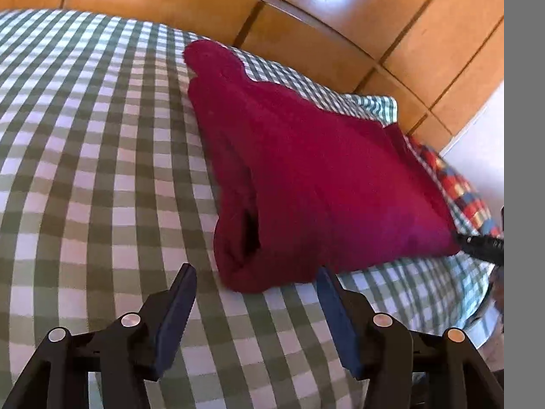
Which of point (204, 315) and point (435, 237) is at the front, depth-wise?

Point (204, 315)

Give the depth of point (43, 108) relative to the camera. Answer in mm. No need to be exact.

149 millimeters

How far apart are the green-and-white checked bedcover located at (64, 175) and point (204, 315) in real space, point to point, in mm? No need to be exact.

117 millimeters

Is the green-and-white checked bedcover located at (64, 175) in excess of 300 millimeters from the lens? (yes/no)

No

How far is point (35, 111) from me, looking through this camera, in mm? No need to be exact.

145 millimeters

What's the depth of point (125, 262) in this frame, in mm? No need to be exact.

122 millimeters

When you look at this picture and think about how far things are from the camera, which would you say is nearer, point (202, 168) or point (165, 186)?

Point (165, 186)

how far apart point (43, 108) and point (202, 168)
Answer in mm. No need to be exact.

143 millimeters

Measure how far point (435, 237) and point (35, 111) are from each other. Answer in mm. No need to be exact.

439 millimeters

